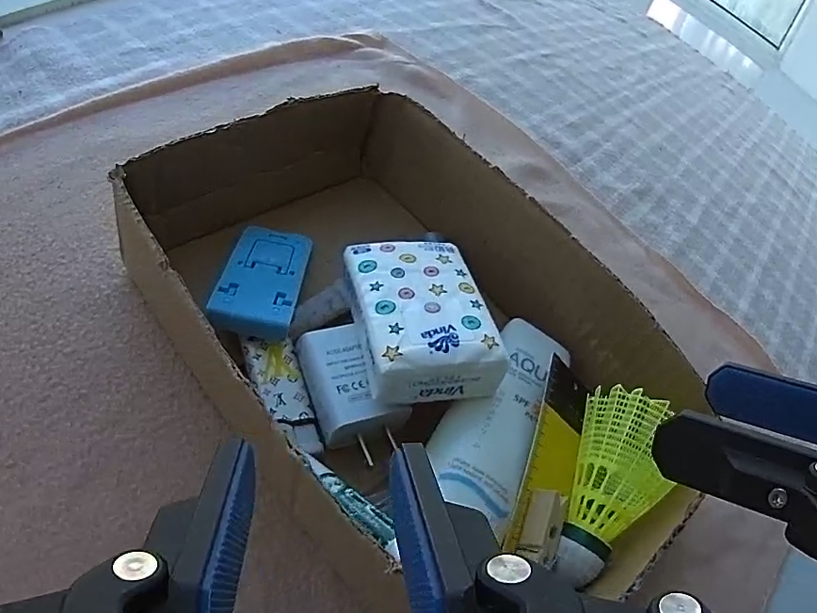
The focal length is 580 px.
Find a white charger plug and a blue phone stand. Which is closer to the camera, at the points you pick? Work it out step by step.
White charger plug: at (344, 387), depth ~ 23.3 cm
Blue phone stand: at (260, 281), depth ~ 26.2 cm
Compare the depths: 23.3 < 26.2
Closer to the camera: white charger plug
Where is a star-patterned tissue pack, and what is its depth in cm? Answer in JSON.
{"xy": [422, 321], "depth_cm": 22.3}
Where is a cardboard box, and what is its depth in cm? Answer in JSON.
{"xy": [168, 274], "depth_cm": 20.7}
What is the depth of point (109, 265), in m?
0.283
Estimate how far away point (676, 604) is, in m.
0.062
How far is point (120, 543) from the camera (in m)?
0.204
